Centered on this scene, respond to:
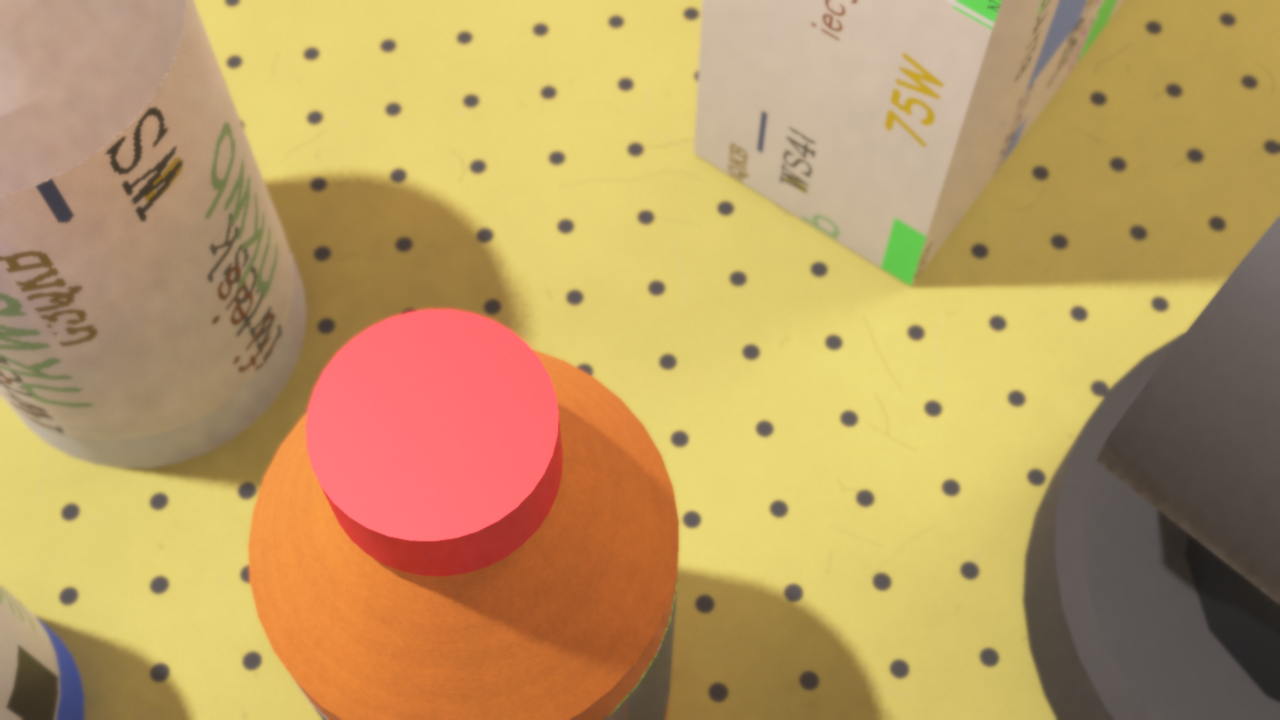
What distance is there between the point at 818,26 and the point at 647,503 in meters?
0.113

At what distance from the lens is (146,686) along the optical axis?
315mm

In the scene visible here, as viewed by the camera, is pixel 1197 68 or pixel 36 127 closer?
pixel 36 127

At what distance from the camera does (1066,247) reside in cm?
35.7

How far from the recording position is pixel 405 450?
0.194 m

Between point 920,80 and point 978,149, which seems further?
point 978,149

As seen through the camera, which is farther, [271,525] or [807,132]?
[807,132]

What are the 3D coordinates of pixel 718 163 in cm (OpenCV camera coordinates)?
(1.7, -4.3, 36.3)

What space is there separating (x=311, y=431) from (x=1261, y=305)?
0.121 meters

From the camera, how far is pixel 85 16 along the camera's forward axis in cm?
22.9

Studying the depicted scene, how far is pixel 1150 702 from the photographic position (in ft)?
0.914

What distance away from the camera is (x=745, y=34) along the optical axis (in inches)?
12.49

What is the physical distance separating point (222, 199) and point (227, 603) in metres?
0.085

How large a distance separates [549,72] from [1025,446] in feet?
0.444

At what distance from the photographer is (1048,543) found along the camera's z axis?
301mm

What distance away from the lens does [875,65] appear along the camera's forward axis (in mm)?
299

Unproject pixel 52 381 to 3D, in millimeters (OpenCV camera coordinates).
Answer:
(-106, 4, 296)

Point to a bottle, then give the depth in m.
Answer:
[467,535], 0.190 m
